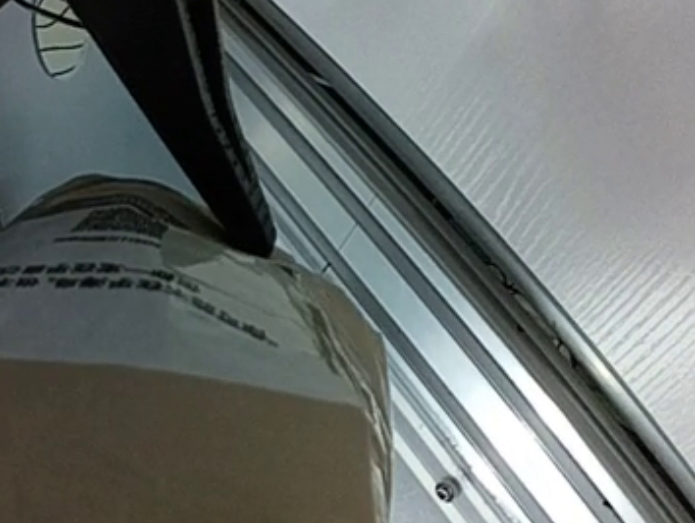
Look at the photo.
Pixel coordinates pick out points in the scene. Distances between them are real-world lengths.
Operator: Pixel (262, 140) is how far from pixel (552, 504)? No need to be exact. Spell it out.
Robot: Twenty-three centimetres
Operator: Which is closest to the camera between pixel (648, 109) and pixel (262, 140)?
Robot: Pixel (648, 109)
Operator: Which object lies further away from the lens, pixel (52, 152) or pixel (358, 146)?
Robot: Pixel (52, 152)
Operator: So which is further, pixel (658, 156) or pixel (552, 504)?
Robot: Pixel (552, 504)
